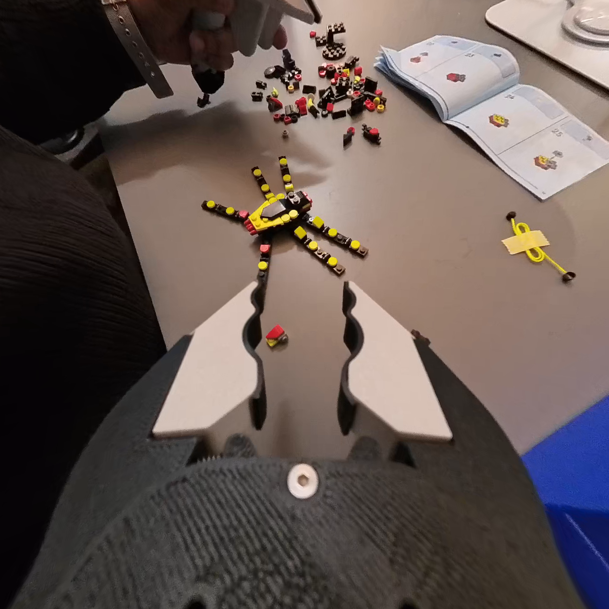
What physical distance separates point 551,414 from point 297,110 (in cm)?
37.8

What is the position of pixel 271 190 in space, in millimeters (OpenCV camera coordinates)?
(-35, -120, 269)

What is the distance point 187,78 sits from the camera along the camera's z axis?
0.363 m

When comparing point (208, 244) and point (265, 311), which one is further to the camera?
point (208, 244)

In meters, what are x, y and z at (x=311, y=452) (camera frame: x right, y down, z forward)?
(0.005, 0.104, 0.178)

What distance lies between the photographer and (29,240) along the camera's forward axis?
0.147m

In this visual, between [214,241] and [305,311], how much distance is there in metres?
0.118

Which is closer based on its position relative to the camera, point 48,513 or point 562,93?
point 48,513

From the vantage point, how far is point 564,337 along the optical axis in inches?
7.50

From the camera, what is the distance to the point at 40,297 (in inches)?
5.59

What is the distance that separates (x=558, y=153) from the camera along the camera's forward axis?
25.0 centimetres

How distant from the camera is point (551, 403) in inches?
6.92

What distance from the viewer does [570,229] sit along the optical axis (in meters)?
0.222

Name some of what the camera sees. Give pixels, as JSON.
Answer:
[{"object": "taped yellow string", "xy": [527, 245]}]

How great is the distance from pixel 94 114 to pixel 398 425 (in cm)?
46.4

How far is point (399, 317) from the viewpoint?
207 mm

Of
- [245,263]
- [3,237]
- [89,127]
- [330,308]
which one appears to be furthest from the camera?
[89,127]

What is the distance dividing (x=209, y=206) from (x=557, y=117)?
14.48 inches
